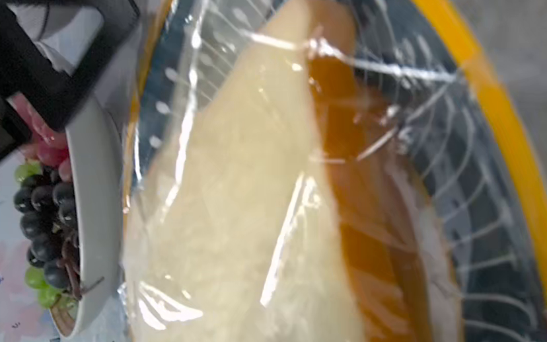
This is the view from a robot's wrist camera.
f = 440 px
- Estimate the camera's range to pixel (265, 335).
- 4.0 in.
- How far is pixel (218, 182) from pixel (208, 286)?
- 1.0 in.
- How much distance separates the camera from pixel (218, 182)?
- 4.7 in.
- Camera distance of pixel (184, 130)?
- 5.3 in.
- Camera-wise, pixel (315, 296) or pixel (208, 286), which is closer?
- Pixel (315, 296).
